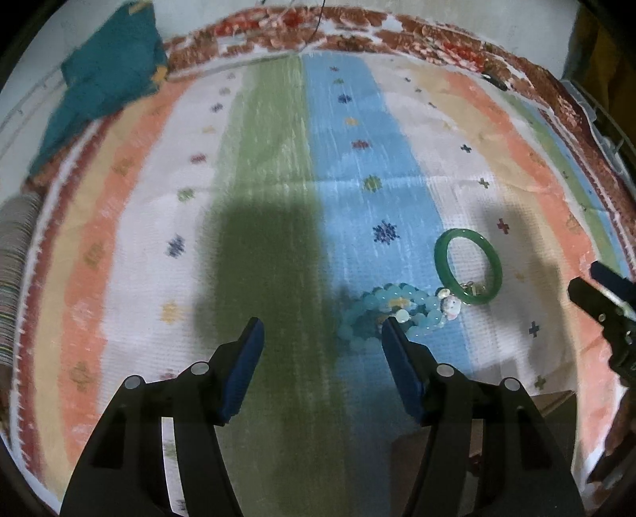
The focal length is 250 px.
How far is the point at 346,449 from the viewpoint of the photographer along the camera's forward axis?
0.133 metres

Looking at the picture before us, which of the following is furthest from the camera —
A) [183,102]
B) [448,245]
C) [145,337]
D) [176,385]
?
[183,102]

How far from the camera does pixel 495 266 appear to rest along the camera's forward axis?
195 millimetres

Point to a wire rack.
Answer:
(608,119)

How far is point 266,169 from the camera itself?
0.234 m

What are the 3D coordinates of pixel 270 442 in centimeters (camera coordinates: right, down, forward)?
(-3.5, 12.3, 13.2)

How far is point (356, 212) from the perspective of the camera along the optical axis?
215mm

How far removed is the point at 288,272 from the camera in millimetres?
189

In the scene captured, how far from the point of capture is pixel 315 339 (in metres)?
0.168

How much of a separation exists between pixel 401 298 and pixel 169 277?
19.4cm

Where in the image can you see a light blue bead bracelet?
(391, 311)

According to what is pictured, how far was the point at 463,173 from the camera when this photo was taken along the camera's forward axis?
24.0cm

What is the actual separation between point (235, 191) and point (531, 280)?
321 mm

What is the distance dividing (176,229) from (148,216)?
1.89 inches

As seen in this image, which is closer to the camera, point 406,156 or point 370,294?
point 370,294

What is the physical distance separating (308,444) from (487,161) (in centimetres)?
37.0

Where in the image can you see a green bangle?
(467, 268)

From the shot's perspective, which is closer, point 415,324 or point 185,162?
point 415,324

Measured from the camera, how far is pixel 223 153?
0.244 meters

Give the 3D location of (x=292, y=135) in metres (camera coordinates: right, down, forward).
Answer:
(-0.035, -0.148, 0.258)
